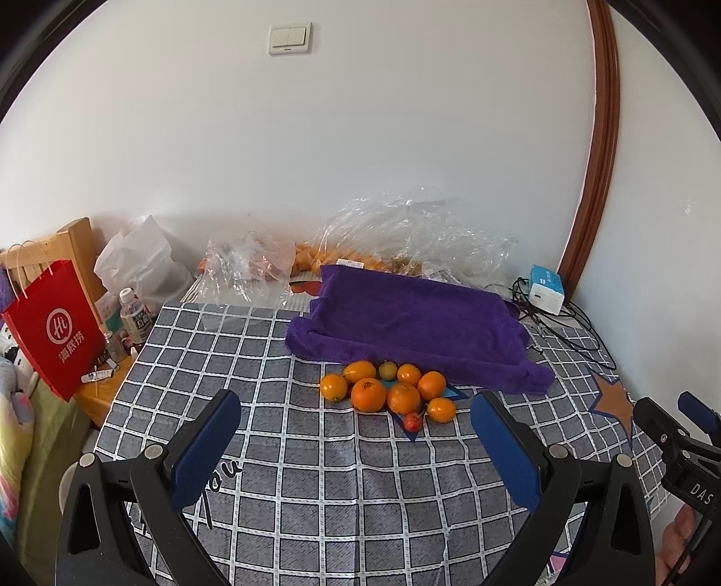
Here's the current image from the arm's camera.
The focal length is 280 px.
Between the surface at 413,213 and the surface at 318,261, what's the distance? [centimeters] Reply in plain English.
The distance separating the surface at 413,213 and the surface at 318,261 is roughly 22.9 centimeters.

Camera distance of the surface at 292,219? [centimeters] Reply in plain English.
The camera is separated from the surface at 292,219 by 59.5 centimeters.

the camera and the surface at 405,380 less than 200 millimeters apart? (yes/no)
No.

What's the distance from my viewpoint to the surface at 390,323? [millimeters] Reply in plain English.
From the viewpoint of this photo, the surface at 390,323 is 448 millimeters away.

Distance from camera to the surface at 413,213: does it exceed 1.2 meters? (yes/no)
No.

